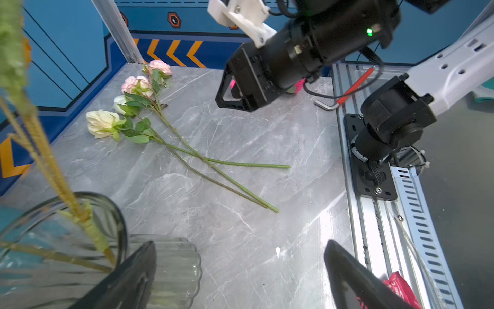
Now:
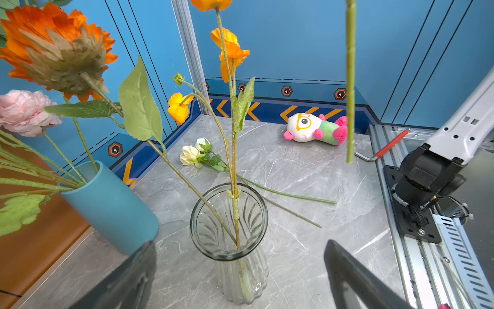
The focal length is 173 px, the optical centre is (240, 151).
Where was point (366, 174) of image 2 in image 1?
[325, 126]
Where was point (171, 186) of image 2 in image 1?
[79, 170]
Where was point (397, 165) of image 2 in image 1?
[359, 112]
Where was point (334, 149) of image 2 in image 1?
[292, 98]
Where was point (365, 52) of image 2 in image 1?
out of view
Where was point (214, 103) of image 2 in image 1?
[142, 45]
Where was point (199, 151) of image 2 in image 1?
[118, 116]
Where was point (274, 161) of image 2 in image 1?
[220, 120]
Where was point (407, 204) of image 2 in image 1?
[367, 159]
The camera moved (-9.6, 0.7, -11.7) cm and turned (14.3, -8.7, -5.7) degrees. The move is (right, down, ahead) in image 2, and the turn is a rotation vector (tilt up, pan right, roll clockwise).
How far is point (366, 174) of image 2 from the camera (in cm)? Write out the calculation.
Match in image 1: (325, 126)
Lens distortion: small
Corrected for the turn = (325, 126) rotated by (-14.3, 8.7, 5.7) degrees = (361, 180)
Parallax in y = 180 - 174 = 6 px, too small to triangulate
Estimated depth ~ 50.1 cm
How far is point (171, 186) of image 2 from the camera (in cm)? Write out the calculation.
Match in image 1: (79, 170)
Lens distortion: small
Corrected for the turn = (79, 170) rotated by (-14.3, 8.7, 5.7) degrees = (114, 197)
Parallax in x = 114 - 171 = -57 px
Pixels from centre = 114 - 240 = -126 px
Depth = (focal length * move right - pixels from centre * move ahead) / parallax = (173 * (-9.6) - (-126) * (-11.7)) / (-57) = (-1660.8 - 1474.2) / (-57) = -3135 / (-57) = 55.0 cm
